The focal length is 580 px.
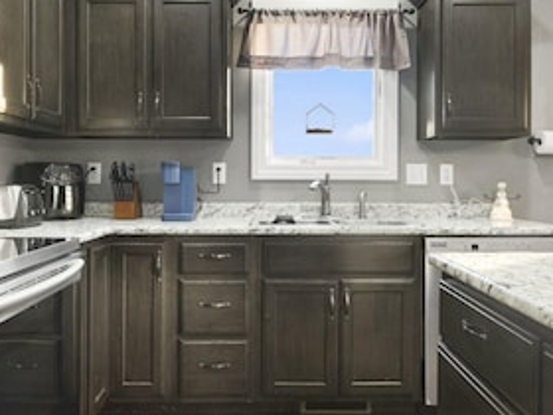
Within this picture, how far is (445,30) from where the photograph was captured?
306cm

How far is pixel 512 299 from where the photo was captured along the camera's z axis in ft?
3.67

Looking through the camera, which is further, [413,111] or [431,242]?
[413,111]

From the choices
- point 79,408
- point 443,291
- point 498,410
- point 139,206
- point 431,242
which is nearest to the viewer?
point 498,410

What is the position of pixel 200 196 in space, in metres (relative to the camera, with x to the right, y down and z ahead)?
(-0.45, -0.07, 3.42)

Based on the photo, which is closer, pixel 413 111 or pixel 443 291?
pixel 443 291

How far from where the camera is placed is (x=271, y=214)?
11.1ft

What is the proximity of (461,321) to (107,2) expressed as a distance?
8.14ft

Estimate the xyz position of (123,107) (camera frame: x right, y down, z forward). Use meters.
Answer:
(-0.82, -0.54, 3.08)

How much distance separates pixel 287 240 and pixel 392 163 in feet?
3.28

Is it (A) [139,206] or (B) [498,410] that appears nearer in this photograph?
(B) [498,410]

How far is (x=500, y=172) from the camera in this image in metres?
3.47

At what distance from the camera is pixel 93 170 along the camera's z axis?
3.39 meters

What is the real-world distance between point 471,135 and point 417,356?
1.21 meters

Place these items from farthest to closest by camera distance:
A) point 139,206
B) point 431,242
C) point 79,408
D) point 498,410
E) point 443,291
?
1. point 139,206
2. point 431,242
3. point 79,408
4. point 443,291
5. point 498,410

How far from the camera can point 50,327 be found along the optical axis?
187 centimetres

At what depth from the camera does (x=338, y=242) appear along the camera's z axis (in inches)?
110

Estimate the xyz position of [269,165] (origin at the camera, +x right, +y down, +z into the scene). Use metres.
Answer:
(-0.04, -0.26, 3.44)

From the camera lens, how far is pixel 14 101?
243 cm

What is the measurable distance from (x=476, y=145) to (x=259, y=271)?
1591mm

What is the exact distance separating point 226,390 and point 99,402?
0.58 metres

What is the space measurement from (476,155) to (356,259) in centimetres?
119

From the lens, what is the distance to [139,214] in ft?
10.8
